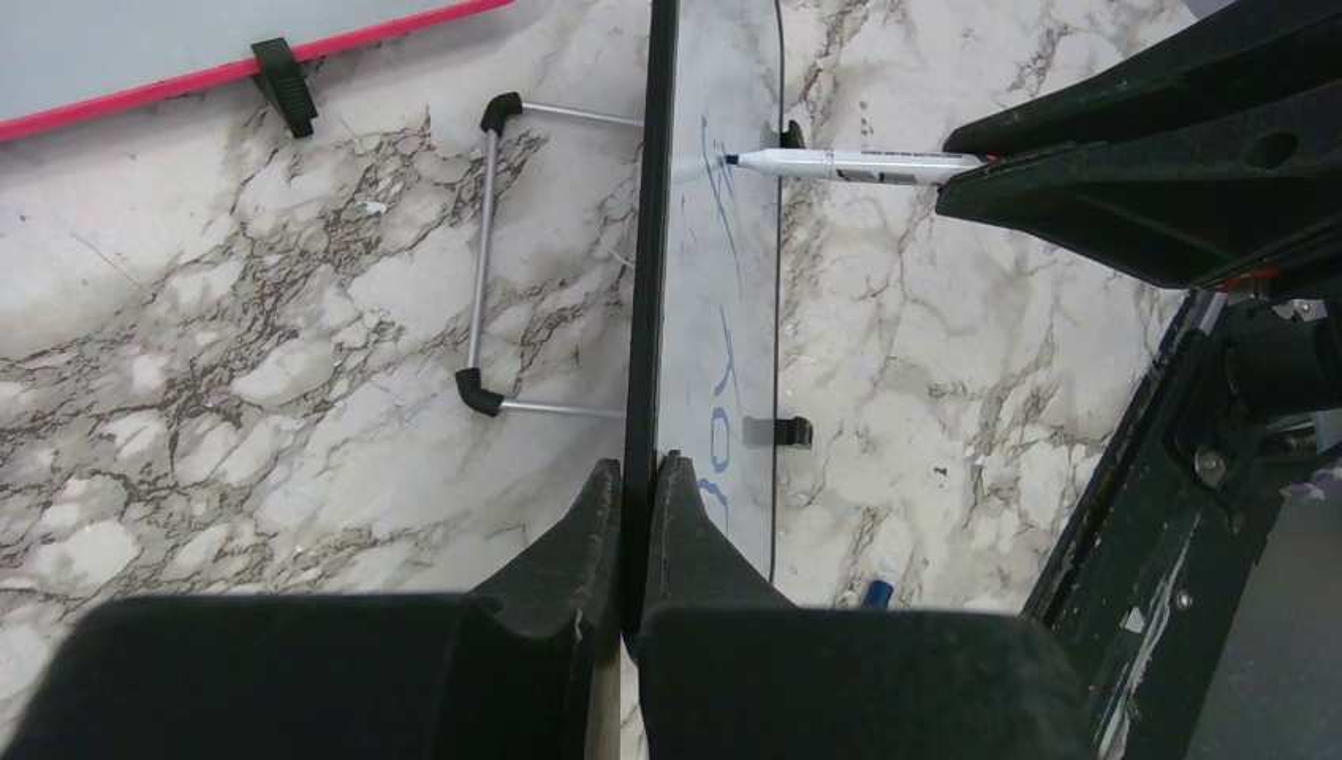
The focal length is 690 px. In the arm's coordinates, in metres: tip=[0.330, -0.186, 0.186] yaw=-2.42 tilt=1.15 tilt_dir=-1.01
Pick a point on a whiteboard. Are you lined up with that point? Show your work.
Whiteboard: at (100, 56)
Spot straight below the gripper: (530, 519)
Offset right in the image ≈ -0.170 m
Offset up in the image ≈ 0.160 m
Image right, in the arm's axes = (cos(yaw), sin(yaw)) = (cos(-2.42), sin(-2.42)) = (-0.751, -0.661)
Image up, in the arm's axes = (-sin(yaw), cos(yaw)) = (0.661, -0.751)
Move = offset right × image right + offset up × image up = -0.170 × (-0.751, -0.661) + 0.160 × (0.661, -0.751) = (0.233, -0.008) m
New position = tip + move = (0.330, -0.186) + (0.233, -0.008) = (0.563, -0.194) m
Length of the move = √(0.233² + (-0.008)²) = 0.233 m
Lined up (within 0.02 m)? 0.233 ≥ 0.02, so no
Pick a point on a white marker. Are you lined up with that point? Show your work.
White marker: at (887, 167)
Spot straight below the gripper: (530, 519)
Offset right in the image ≈ 0.085 m
Offset up in the image ≈ 0.102 m
Image right, in the arm's axes = (cos(yaw), sin(yaw)) = (cos(-2.42), sin(-2.42)) = (-0.751, -0.661)
Image up, in the arm's axes = (-sin(yaw), cos(yaw)) = (0.661, -0.751)
Move = offset right × image right + offset up × image up = 0.085 × (-0.751, -0.661) + 0.102 × (0.661, -0.751) = (0.004, -0.133) m
New position = tip + move = (0.330, -0.186) + (0.004, -0.133) = (0.334, -0.319) m
Length of the move = √(0.004² + (-0.133)²) = 0.133 m
Lined up (within 0.02 m)? 0.133 ≥ 0.02, so no
